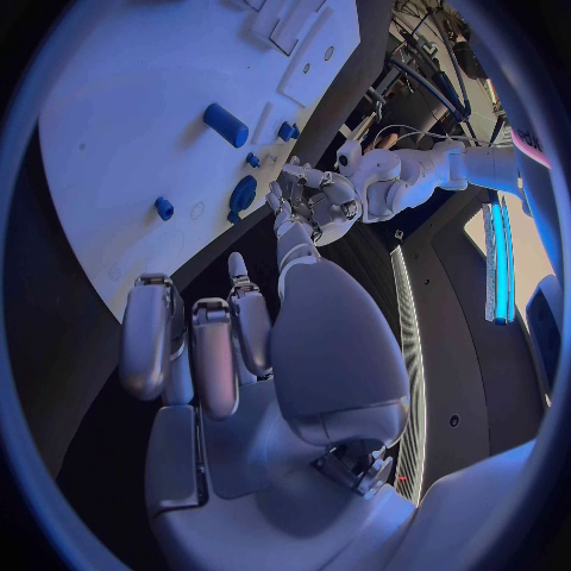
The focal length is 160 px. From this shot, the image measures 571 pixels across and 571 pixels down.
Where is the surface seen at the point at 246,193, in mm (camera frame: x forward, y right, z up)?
(249, -57, 123)

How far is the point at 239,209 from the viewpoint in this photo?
0.876ft

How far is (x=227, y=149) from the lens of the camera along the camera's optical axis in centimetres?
15.1

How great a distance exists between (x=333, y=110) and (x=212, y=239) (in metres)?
0.42

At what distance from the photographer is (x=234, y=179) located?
21.2cm

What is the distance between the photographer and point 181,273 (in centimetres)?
24.1

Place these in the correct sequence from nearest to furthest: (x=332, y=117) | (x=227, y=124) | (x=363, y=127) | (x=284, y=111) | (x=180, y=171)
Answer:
(x=227, y=124) → (x=180, y=171) → (x=284, y=111) → (x=332, y=117) → (x=363, y=127)

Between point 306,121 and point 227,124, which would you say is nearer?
point 227,124

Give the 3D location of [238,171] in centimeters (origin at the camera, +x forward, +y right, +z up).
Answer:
(20.6, -6.2, 13.1)

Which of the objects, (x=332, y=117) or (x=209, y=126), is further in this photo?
(x=332, y=117)

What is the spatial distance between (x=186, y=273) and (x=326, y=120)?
48.0cm

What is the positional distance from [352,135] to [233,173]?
5.796ft

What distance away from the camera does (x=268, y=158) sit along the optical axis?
0.839ft

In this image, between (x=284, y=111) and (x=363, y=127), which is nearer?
(x=284, y=111)

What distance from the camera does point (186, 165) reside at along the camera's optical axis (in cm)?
11.5

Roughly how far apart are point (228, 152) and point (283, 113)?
102 millimetres

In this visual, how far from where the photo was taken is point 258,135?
0.18 metres

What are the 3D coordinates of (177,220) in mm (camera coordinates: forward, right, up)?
(155, -117, 59)

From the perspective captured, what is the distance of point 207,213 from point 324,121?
15.29 inches

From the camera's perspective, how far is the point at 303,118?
0.24 meters

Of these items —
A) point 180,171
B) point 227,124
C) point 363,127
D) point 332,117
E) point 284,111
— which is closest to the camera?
point 227,124

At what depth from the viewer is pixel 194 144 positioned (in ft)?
0.35

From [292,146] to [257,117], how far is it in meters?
0.18
